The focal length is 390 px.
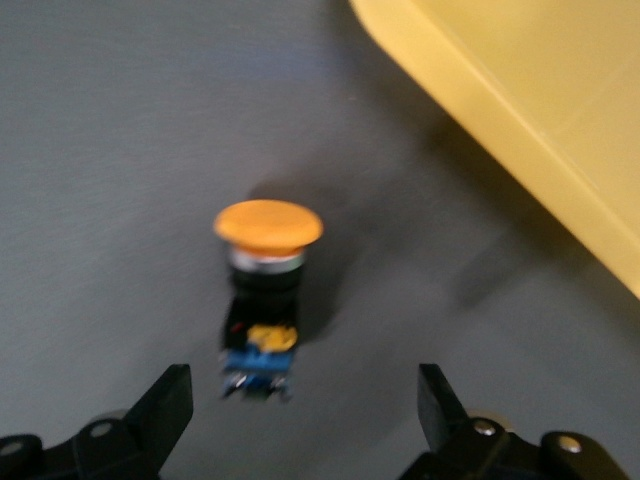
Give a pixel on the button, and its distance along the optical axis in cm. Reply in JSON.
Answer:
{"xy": [265, 290], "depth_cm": 14.4}

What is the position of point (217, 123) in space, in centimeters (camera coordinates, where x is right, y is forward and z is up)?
(-4.1, 15.1, 4.6)

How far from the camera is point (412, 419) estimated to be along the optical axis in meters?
0.212

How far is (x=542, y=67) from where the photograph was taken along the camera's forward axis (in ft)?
0.485

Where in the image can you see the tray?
(540, 120)

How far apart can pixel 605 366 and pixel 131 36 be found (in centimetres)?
27.1

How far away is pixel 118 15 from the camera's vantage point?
136 mm

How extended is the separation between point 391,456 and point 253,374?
0.119 meters

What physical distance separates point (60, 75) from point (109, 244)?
0.221 feet

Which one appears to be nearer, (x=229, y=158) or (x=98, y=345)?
(x=229, y=158)

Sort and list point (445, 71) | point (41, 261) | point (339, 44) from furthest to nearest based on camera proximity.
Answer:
point (41, 261) → point (339, 44) → point (445, 71)

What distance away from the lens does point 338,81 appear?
14.7 centimetres

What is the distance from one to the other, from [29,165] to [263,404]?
15.2 centimetres

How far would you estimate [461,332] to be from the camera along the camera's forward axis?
19.3cm

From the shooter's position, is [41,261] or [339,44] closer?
[339,44]

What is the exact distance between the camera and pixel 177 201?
16.1 cm

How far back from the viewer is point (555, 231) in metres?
0.175

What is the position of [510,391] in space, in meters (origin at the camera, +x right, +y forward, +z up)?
(0.102, 0.209, -0.082)

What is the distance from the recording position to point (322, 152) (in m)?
0.157
